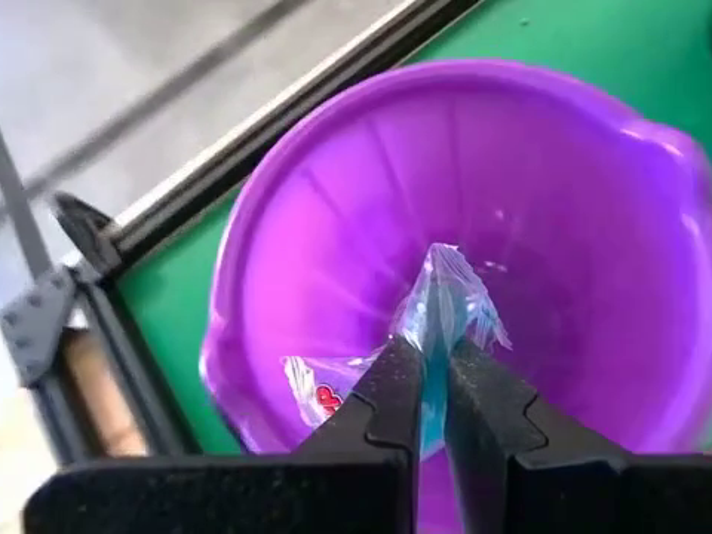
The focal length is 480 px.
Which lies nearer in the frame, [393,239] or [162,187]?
[393,239]

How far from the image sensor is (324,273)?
0.23 metres

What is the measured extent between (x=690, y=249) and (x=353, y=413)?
0.415ft

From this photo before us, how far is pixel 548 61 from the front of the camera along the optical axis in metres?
0.32

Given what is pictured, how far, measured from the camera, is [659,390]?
5.33 inches

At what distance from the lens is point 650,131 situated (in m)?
0.15

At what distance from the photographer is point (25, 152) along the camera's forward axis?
5.537 feet

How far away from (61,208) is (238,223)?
227 millimetres

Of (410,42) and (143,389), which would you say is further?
(410,42)

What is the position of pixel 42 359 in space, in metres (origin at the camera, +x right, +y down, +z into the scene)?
(-0.206, 0.061, 0.328)

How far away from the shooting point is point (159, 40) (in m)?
1.68

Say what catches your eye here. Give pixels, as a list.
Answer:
- clear-and-blue candy (445, 303)

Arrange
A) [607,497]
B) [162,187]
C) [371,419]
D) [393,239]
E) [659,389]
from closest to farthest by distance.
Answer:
1. [607,497]
2. [371,419]
3. [659,389]
4. [393,239]
5. [162,187]

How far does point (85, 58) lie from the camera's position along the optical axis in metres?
1.76

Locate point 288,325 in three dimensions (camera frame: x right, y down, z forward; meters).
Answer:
(-0.029, 0.026, 0.211)

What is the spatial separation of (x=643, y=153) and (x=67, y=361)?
0.35 meters

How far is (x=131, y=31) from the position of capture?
5.690 ft

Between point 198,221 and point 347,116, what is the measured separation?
201 mm
